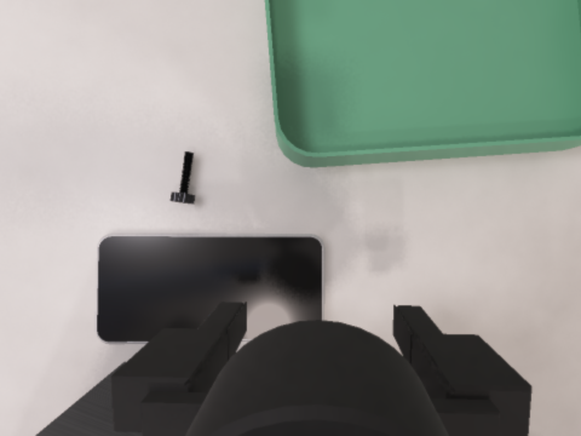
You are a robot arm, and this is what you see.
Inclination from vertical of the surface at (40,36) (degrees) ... 90
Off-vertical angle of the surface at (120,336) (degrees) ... 87
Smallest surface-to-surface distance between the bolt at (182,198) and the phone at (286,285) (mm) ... 19
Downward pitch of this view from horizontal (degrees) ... 88
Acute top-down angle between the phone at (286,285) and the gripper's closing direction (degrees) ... 1
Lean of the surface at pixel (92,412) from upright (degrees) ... 0
